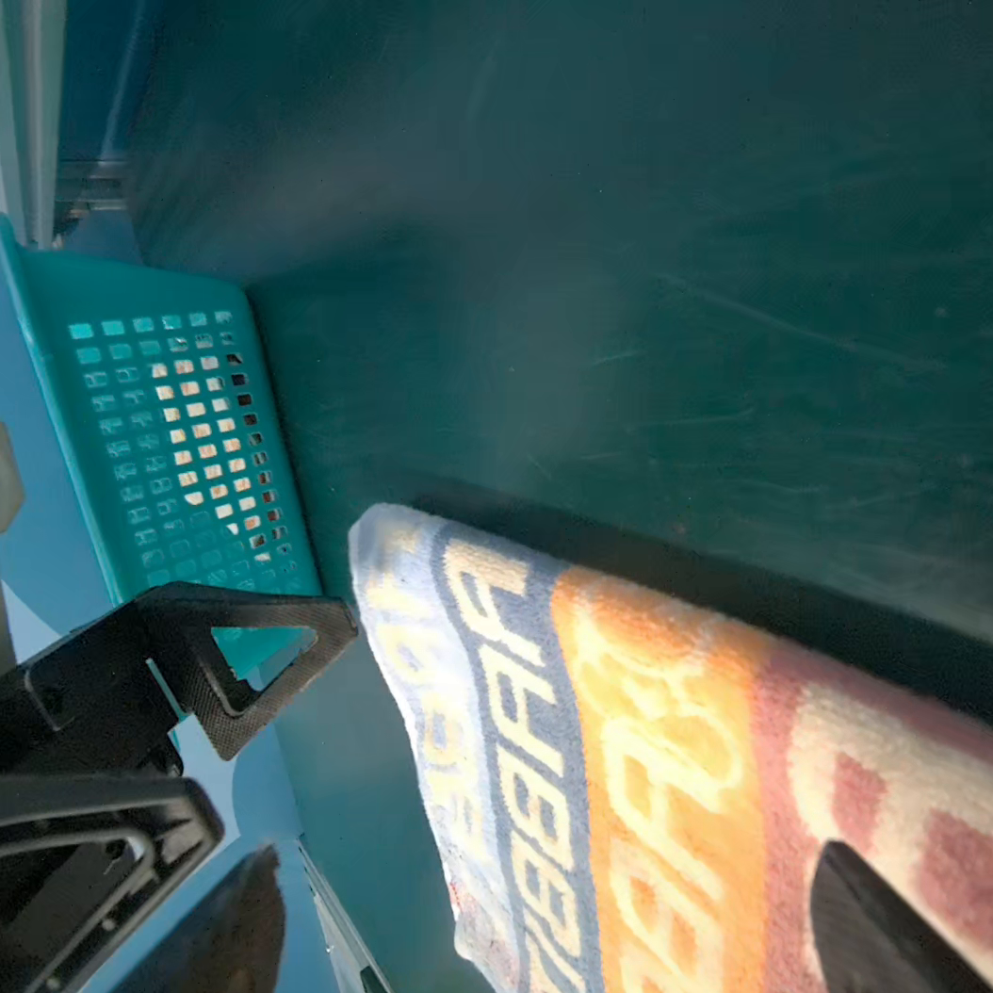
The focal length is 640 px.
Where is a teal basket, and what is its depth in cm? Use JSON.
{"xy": [141, 339], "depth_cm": 31.1}
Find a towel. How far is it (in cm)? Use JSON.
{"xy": [650, 756], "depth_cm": 16.0}
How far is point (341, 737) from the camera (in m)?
0.466
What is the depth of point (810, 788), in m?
0.121
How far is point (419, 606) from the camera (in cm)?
23.3
